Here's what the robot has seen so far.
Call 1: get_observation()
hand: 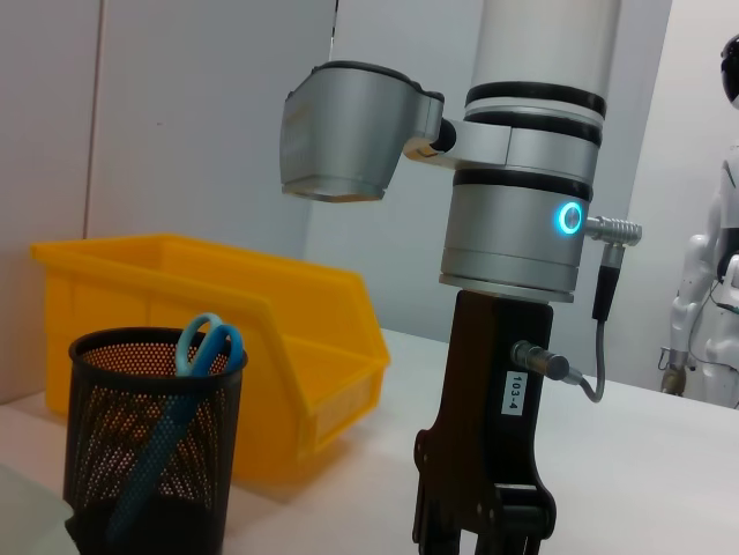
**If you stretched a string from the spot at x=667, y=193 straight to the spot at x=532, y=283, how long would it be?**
230.8 cm.

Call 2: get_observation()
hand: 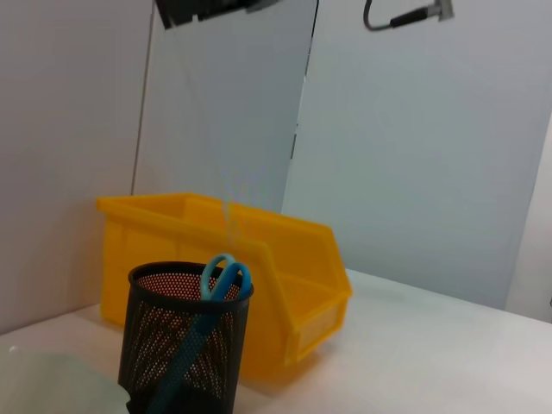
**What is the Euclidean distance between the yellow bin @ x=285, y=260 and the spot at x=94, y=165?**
21.2 cm.

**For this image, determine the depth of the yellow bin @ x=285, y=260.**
54.8 cm.

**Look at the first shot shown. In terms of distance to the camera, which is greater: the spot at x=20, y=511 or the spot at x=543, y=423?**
The spot at x=543, y=423.

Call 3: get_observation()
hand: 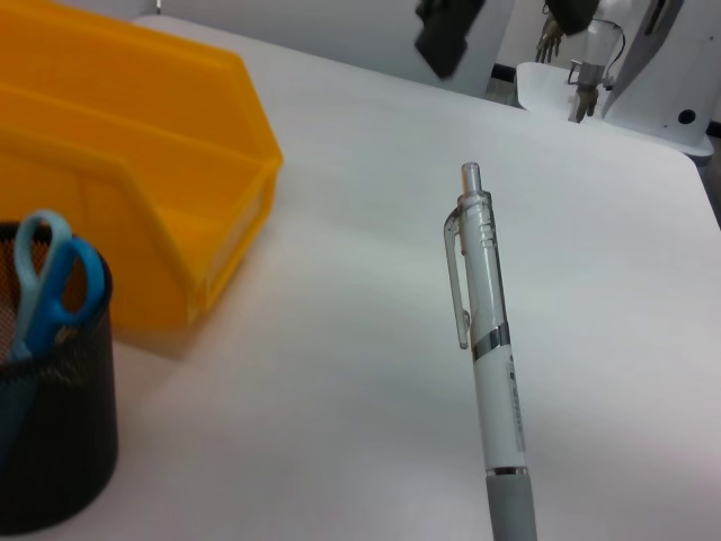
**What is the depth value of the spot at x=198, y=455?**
33.9 cm.

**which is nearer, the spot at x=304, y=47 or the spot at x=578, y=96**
The spot at x=304, y=47.

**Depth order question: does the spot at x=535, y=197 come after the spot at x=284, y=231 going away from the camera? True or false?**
True.

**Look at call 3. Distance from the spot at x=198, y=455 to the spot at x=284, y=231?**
19.6 cm.

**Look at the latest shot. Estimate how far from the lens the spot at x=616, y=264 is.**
53.4 cm.

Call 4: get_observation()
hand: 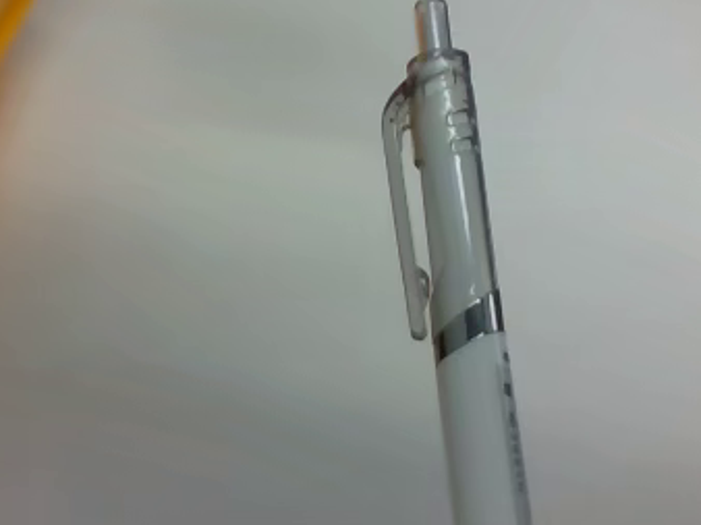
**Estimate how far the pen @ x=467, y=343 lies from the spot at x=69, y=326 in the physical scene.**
16.9 cm.

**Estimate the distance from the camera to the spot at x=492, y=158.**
44.3 cm.

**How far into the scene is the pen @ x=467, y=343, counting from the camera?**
21.6 cm.

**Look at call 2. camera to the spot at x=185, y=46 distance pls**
59.6 cm.

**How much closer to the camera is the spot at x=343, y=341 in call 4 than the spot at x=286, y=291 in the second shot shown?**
17.6 cm.

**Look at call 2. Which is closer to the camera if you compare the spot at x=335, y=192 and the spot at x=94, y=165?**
The spot at x=94, y=165.

